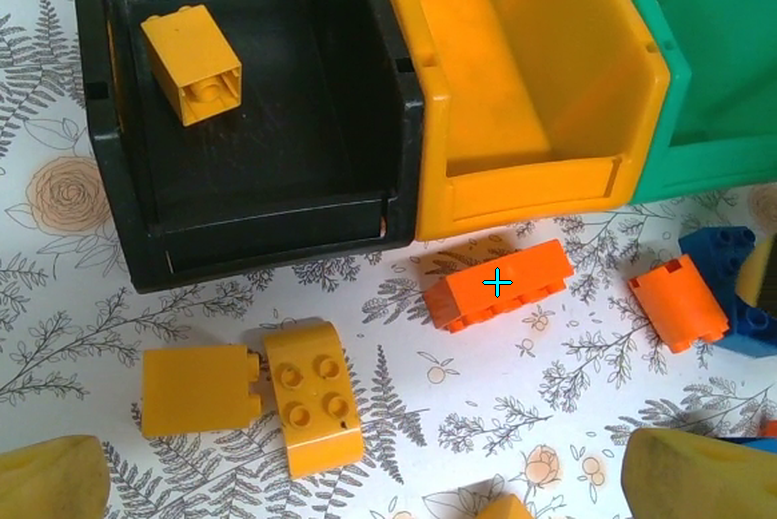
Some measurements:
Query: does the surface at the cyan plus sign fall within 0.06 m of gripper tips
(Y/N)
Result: N
